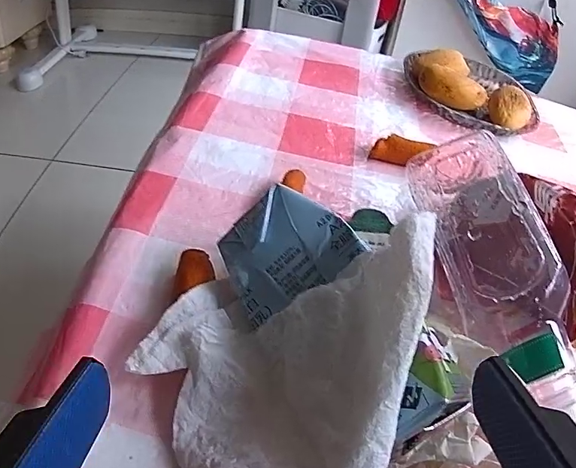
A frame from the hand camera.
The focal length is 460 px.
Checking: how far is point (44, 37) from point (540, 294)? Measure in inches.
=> 64.9 inches
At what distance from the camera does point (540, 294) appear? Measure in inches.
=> 7.6 inches
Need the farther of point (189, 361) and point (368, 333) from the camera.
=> Point (189, 361)
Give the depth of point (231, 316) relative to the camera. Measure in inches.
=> 8.0 inches
